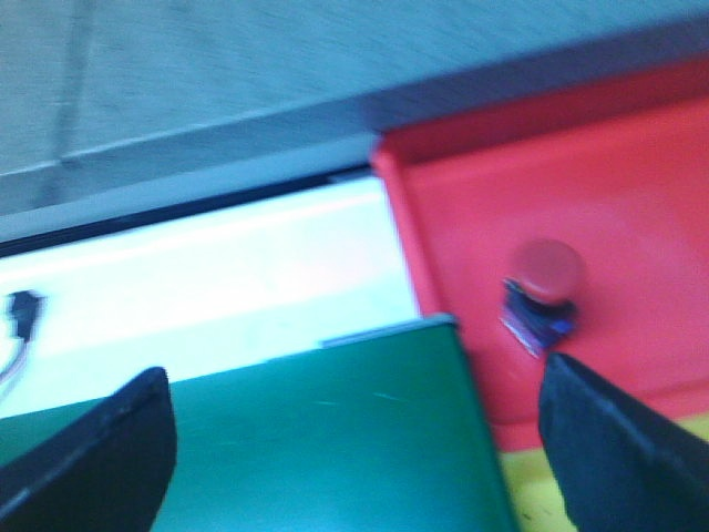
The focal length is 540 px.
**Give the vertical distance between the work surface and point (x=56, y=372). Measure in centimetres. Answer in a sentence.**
It's 0.0 cm up.

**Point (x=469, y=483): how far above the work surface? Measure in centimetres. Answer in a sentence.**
Its height is 6.9 cm.

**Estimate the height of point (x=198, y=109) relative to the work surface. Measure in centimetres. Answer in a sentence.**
Its height is 9.4 cm.

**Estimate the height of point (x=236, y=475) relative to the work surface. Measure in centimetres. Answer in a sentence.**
Its height is 7.0 cm.

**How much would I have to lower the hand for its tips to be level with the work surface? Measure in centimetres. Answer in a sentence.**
The tips are 23.3 cm up.

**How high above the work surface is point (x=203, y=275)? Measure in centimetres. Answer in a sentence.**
It's 0.0 cm up.

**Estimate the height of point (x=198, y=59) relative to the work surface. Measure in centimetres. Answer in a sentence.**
It's 9.4 cm up.

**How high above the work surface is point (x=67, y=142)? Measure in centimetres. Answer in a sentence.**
It's 9.4 cm up.

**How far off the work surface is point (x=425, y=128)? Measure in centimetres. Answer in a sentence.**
It's 4.0 cm up.

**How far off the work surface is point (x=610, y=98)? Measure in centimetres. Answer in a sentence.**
It's 2.9 cm up.

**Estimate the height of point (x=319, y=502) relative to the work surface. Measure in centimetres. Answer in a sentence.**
Its height is 6.9 cm.

